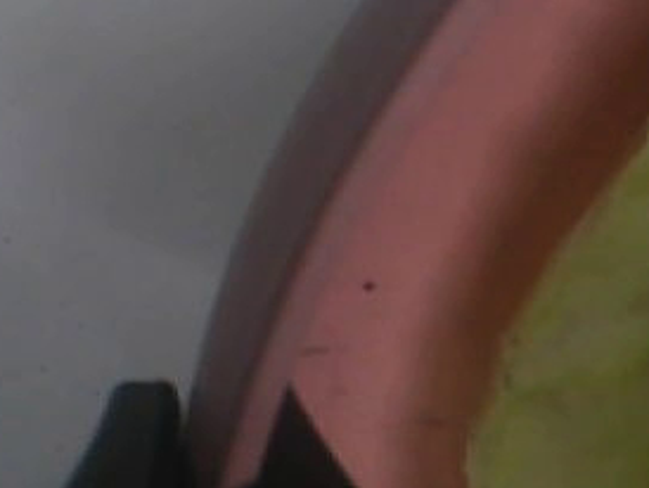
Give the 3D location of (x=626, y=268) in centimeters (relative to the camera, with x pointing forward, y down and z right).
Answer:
(13.1, 0.2, 3.2)

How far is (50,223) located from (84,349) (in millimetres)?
33

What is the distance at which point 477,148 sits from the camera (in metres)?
0.12

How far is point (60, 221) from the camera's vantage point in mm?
242

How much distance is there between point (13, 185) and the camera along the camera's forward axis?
0.759 ft

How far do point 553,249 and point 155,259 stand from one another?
0.478ft

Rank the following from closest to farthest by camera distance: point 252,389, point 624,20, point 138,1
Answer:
point 252,389, point 624,20, point 138,1

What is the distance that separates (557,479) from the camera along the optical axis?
0.14 metres

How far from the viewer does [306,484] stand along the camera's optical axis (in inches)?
3.75

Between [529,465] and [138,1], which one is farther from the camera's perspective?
[138,1]

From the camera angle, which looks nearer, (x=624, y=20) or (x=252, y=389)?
(x=252, y=389)

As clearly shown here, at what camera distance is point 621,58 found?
0.12 meters

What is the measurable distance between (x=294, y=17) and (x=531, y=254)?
0.14 metres

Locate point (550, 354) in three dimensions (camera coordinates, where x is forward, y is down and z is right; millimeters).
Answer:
(132, 12, 24)

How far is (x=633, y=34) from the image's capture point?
0.12 m

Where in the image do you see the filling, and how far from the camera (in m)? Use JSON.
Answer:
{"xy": [643, 420], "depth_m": 0.136}

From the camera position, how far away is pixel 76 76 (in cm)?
23.1
